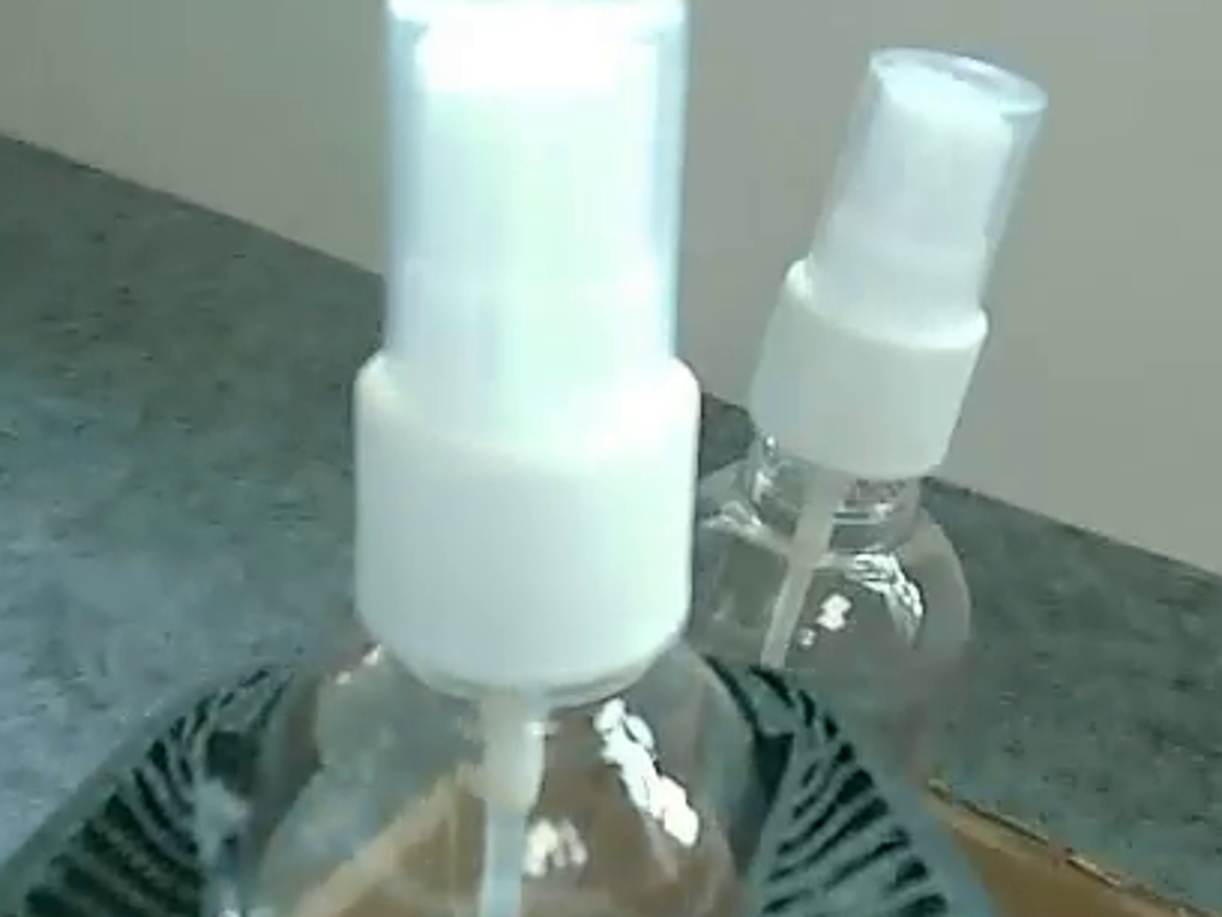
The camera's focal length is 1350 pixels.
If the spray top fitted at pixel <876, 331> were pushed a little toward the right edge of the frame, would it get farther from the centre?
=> Yes
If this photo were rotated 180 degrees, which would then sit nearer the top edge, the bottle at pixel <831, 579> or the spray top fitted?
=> The bottle
